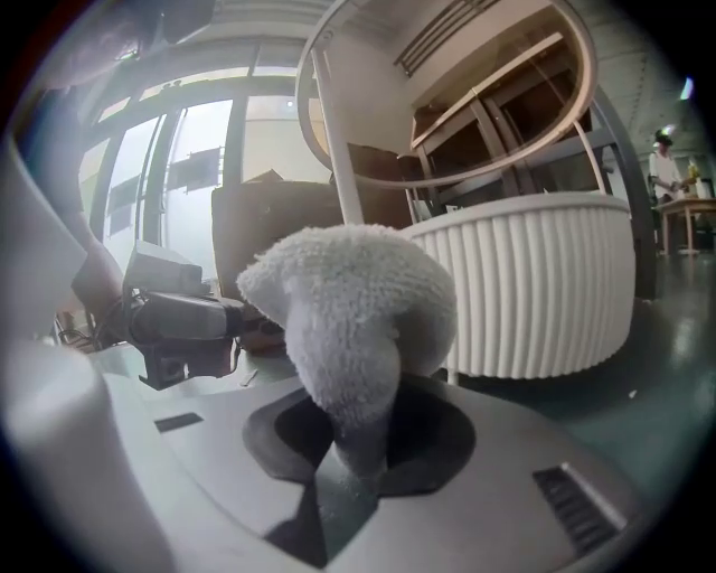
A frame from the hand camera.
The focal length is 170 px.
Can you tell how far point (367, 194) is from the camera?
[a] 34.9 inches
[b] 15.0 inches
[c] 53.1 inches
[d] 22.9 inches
d
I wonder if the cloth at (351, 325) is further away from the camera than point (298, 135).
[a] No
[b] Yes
a
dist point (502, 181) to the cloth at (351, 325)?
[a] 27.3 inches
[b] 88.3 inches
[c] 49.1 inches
a
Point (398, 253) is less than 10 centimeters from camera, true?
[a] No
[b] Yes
b
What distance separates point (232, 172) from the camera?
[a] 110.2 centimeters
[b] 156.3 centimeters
a
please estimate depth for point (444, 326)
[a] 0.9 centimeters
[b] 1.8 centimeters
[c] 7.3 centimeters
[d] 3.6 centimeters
c
